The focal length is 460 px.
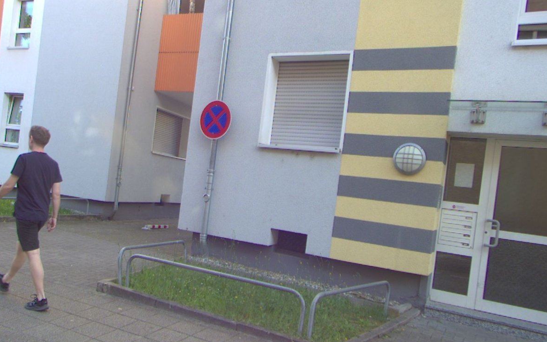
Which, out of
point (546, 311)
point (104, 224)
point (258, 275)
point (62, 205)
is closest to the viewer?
point (62, 205)

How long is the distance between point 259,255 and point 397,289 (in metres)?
2.03

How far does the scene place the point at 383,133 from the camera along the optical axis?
20.6 ft

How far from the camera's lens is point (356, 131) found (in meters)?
6.43

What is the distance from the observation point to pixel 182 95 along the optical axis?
13.1 meters

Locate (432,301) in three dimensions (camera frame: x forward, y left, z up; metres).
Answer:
(6.28, -2.07, -1.66)

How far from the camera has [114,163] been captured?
38.1 ft

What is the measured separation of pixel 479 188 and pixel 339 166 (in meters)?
1.75

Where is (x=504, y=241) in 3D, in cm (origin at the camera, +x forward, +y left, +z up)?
(607, -285, -86)

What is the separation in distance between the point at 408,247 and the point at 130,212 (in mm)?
8914

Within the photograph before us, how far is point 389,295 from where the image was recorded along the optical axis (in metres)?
6.19

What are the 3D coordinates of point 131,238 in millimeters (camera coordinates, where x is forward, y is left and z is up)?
(9391, 3015, -1379)

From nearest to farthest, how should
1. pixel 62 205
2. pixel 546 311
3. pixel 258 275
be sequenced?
pixel 62 205 → pixel 546 311 → pixel 258 275

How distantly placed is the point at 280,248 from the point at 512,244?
3011mm

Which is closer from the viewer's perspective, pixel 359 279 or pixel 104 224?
pixel 359 279

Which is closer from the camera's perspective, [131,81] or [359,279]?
[359,279]

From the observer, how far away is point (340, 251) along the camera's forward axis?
6373mm

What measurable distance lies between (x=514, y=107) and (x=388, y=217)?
1883 mm

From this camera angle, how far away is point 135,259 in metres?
7.21

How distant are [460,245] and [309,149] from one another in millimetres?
2374

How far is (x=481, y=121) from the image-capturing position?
5.85 m

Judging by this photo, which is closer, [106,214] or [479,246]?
[479,246]

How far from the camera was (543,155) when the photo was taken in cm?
685
